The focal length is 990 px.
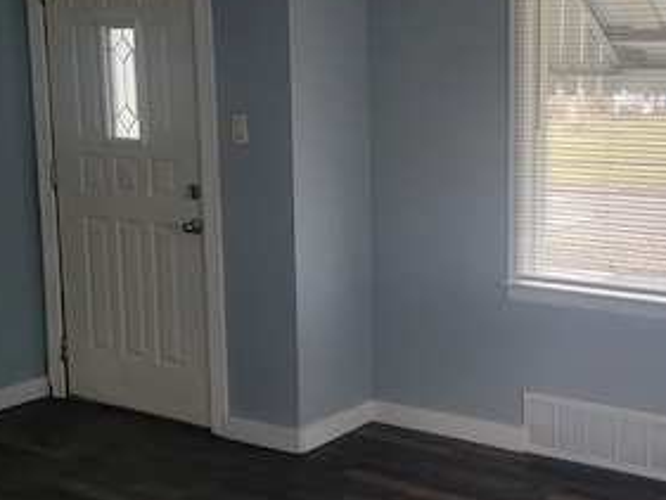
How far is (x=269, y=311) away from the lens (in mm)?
4096

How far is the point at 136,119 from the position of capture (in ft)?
14.4

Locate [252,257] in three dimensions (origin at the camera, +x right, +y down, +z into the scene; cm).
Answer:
(-32, 3, 411)

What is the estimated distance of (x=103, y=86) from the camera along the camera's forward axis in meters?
4.47

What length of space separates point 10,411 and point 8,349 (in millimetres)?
281

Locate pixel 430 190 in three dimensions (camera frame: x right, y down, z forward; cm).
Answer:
(41, -25, 407)

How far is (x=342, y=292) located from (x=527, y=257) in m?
0.81

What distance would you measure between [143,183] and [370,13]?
4.04 ft

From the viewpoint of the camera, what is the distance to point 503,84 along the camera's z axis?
3.79 metres

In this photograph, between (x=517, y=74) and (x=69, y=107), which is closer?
(x=517, y=74)

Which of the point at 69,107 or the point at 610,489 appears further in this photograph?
the point at 69,107

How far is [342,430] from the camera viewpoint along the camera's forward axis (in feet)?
14.0

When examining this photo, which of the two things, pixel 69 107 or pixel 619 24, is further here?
pixel 69 107

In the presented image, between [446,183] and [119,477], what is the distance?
67.2 inches

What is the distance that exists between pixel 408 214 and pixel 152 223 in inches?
44.1

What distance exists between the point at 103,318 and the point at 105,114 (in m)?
0.93

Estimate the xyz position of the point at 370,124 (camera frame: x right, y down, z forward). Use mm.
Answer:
(167, -534, 4196)

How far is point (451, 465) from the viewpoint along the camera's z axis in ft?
12.7

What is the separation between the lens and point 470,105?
12.8 feet

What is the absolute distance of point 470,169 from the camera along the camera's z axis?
3933mm

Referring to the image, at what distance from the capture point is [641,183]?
3558 millimetres
